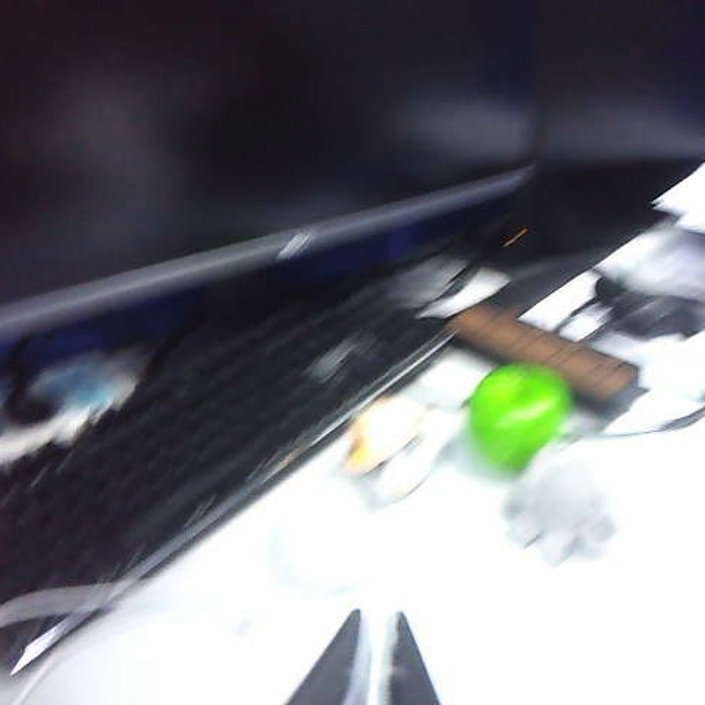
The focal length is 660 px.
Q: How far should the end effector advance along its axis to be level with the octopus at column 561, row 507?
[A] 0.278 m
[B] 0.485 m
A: [A]
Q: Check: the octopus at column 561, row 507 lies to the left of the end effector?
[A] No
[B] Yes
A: [A]
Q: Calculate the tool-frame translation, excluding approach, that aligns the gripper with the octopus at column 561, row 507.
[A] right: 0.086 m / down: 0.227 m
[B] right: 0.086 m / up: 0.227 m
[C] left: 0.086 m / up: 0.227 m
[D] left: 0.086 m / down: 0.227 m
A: [A]
